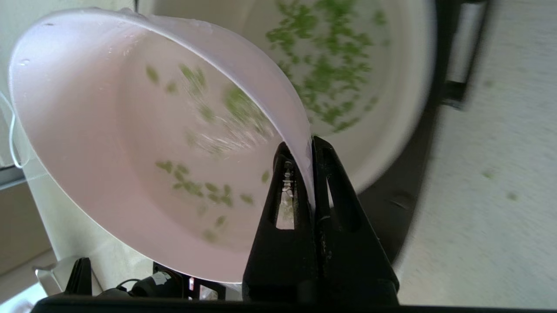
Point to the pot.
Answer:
[391,130]

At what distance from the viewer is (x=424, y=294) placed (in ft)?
1.294

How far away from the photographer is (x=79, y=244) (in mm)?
961

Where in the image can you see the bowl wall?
(86, 130)
